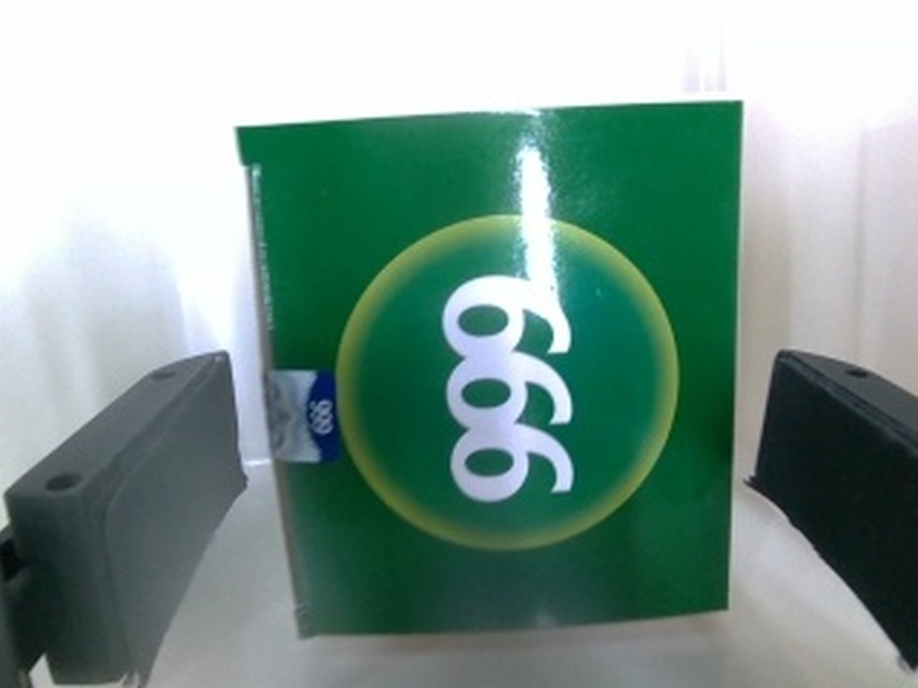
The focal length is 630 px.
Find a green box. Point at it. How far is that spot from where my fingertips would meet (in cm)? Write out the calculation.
Where the fingertips would meet: at (492, 379), depth ~ 11.2 cm
Green box: at (446, 296), depth ~ 8.4 cm
Forward = object depth - fingertip depth = 8.4 - 11.2 = -2.8 cm
Right of the fingertips ~ -0.8 cm
Down from the fingertips ~ -1.3 cm
Straight-line distance = sqrt(forward**2 + right**2 + down**2) = sqrt((-2.8)**2 + (-0.8)**2 + (-1.3)**2) = 3.2 cm
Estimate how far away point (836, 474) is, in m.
0.080
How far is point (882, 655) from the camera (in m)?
0.199
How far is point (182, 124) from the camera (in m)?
0.175
